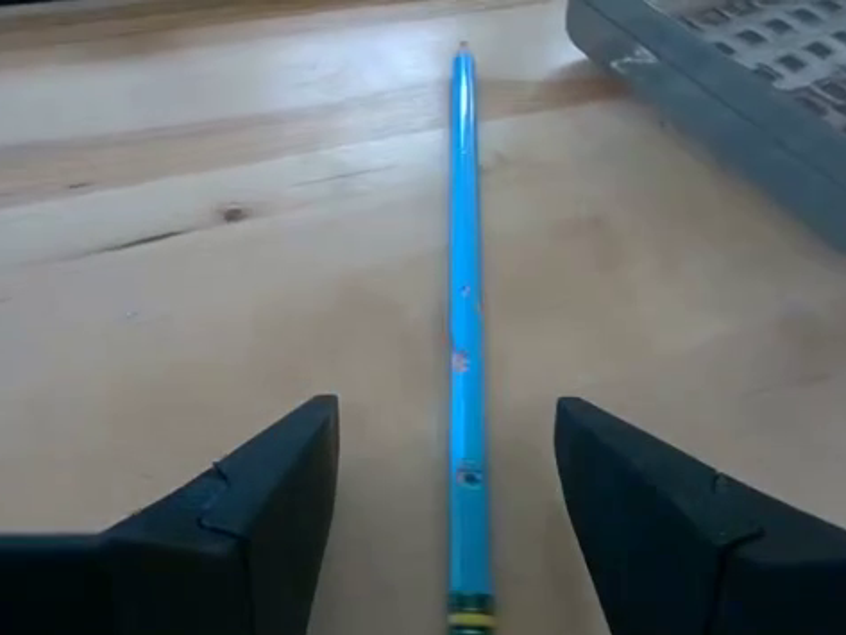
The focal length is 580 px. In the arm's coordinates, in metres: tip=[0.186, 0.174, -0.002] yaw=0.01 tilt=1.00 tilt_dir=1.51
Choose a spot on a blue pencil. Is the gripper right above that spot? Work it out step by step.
Blue pencil: at (473, 589)
Going straight down, the gripper lands at: (452, 439)
Gap right in the image: about 0.003 m
Gap up in the image: about -0.027 m
Image right, in the arm's axes = (cos(yaw), sin(yaw)) = (cos(0.01), sin(0.01)) = (1.000, 0.010)
Image up, in the arm's axes = (-sin(yaw), cos(yaw)) = (-0.010, 1.000)
Move = gap right * image right + gap up * image up = 0.003 * (1.000, 0.010) + (-0.027) * (-0.010, 1.000) = (0.003, -0.027) m
Goal = tip + move = (0.186, 0.174) + (0.003, -0.027) = (0.189, 0.147) m
Length of the move = sqrt(0.003^2 + (-0.027)^2) = 0.027 m
Lined up (within 0.02 m)? 0.027 >= 0.02, so no
